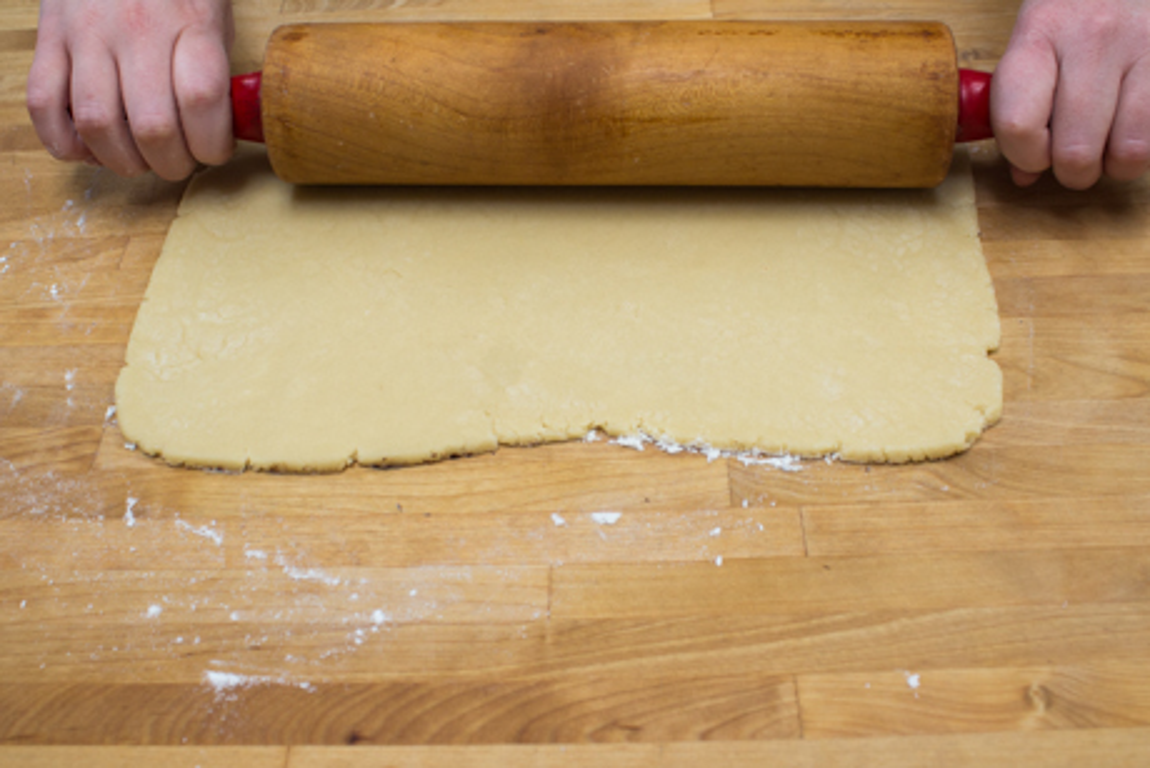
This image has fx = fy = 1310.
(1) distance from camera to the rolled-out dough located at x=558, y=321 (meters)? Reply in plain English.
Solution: The rolled-out dough located at x=558, y=321 sits 0.553 m from the camera.
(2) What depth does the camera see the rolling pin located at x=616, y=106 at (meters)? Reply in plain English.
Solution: The scene depth at the rolling pin located at x=616, y=106 is 0.558 m.
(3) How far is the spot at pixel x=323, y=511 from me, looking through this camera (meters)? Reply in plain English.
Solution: The camera is separated from the spot at pixel x=323, y=511 by 0.523 m.
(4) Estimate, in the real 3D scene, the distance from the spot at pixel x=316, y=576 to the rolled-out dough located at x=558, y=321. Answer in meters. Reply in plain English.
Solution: The Euclidean distance from the spot at pixel x=316, y=576 to the rolled-out dough located at x=558, y=321 measures 0.145 m.
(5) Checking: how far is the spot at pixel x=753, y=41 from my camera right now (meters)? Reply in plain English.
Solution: In this image, the depth of the spot at pixel x=753, y=41 is roughly 0.565 m.
